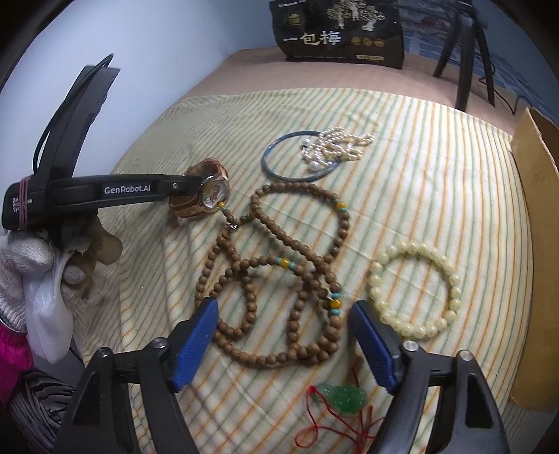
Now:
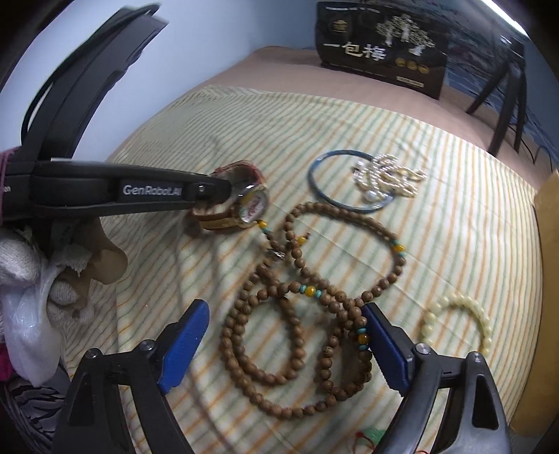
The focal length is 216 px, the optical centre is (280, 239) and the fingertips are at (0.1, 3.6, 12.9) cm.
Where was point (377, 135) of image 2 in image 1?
[328, 113]
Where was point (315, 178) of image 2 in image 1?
[267, 161]
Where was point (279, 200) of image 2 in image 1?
[238, 185]
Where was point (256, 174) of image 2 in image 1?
[217, 167]
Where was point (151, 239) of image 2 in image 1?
[144, 234]
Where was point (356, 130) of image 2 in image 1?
[308, 113]
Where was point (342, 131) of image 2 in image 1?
[296, 116]
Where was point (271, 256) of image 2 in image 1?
[227, 229]
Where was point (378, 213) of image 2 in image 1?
[322, 180]
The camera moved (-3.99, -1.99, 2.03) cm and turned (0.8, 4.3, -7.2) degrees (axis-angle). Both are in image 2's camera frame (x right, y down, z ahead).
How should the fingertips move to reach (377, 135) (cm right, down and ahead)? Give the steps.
Same point in image 1: (328, 113)
Lens distortion: too large to triangulate
Depth by eye ≈ 16.1 cm
Right of the camera ≈ 8.6 cm
Down from the camera ≈ -9.2 cm
Offset = (right, down, depth) − fingertips = (8.6, -9.2, 16.1) − (0.1, 3.6, 12.9) = (8.5, -12.8, 3.2) cm
Is that point where the fingertips would close? no
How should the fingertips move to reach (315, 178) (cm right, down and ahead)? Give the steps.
Same point in image 1: (267, 161)
Lens distortion: small
With the camera's turn undone = (267, 161) rotated by (-0.8, -4.3, 7.2) degrees = (261, 162)
Shift in x = 261 − 315 = -54 px
Pixels from centre = 261 − 280 = -19 px
Depth = (focal length × move right − pixels from centre × move ahead) / shift = (216 × (-3.99) − (-19) × 2.03) / (-54) = (-861.84 − (-38.57)) / (-54) = -823.27 / (-54) = 15.2 cm
Right of the camera = (x − centre x) × depth / focal length = (315 − 280) × 15.2 / 216 = 2.5 cm
Down from the camera = (y − centre y) × depth / focal length = (178 − 239) × 15.2 / 216 = -4.3 cm
Offset = (right, down, depth) − fingertips = (2.5, -4.3, 15.2) − (0.1, 3.6, 12.9) = (2.4, -7.9, 2.3) cm
Is that point where the fingertips would close? no
